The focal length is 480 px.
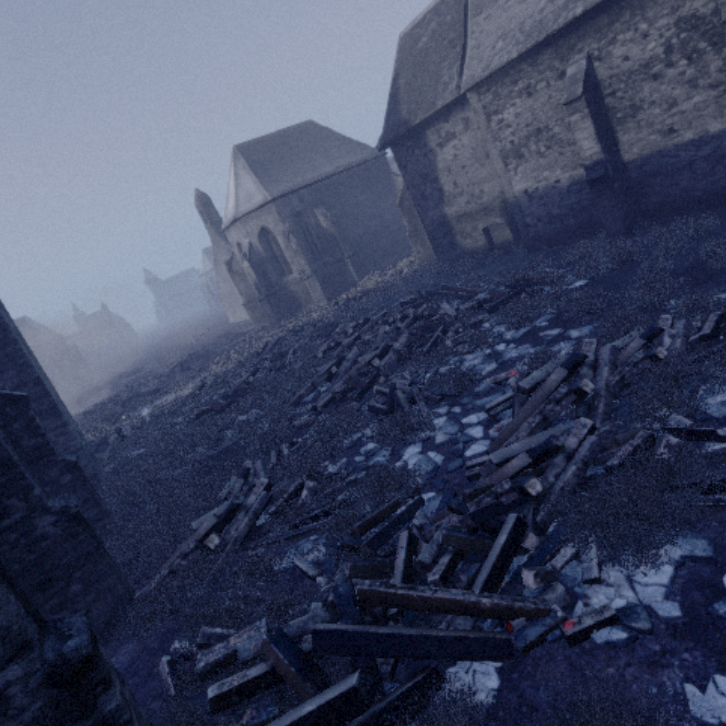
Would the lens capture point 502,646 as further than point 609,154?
No

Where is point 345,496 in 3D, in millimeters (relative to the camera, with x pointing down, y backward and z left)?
(2219, -8361, 321)

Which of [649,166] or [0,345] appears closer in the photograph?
[0,345]

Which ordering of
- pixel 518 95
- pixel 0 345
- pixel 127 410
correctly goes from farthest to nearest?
pixel 127 410 → pixel 518 95 → pixel 0 345

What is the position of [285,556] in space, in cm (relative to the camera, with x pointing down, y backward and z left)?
(292, -755, 121)

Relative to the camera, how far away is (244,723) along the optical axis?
4953mm

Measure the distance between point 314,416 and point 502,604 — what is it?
26.4ft

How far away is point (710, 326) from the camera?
8.14 meters

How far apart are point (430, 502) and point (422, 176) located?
19465mm

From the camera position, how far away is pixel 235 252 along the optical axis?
32549 mm

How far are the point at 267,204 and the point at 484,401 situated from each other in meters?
24.3

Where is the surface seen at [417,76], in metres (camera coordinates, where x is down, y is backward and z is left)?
(-13.44, -21.68, -2.53)

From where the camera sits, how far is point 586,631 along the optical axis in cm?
476

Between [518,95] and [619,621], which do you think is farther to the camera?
[518,95]

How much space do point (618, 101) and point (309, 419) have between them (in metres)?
13.5

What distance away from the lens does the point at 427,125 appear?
21.4m

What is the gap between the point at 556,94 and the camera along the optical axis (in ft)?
52.5

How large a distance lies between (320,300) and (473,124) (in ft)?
46.8

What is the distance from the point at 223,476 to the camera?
11594mm

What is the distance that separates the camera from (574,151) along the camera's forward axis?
16.6 meters

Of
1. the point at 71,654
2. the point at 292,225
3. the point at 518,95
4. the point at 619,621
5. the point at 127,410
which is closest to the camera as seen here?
the point at 71,654

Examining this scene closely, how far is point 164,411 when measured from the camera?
2120cm

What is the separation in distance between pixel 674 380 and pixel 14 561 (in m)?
10.2
